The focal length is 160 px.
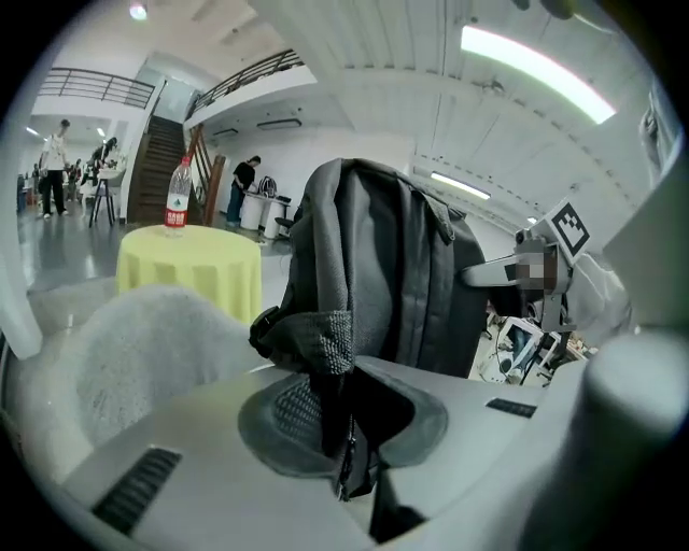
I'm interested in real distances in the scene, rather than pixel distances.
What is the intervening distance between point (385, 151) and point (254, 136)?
3.54 meters

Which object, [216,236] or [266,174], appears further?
[266,174]

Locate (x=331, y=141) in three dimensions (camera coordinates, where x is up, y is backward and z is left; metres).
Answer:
(2.609, -2.618, 0.209)

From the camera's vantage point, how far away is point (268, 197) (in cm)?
279.5

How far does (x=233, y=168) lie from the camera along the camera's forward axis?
11.829 feet

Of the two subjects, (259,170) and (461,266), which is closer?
(461,266)

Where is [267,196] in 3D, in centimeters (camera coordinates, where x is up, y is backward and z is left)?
(153.1, -278.8, 143.1)

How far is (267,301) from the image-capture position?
63.77 inches

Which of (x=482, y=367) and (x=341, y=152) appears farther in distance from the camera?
(x=341, y=152)

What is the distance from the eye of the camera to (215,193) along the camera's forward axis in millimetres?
2346

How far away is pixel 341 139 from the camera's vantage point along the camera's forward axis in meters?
2.54

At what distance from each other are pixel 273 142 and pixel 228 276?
424.7 centimetres

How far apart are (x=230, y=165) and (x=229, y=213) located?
2.16 meters

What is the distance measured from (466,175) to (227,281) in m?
4.11

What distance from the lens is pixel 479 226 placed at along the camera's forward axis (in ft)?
12.41

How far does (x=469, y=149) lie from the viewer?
5.878 ft

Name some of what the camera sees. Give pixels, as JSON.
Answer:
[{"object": "bottle", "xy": [179, 194]}, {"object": "dark mesh strap", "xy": [323, 344]}, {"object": "backpack", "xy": [377, 269]}]

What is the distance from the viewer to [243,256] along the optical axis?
56.6cm
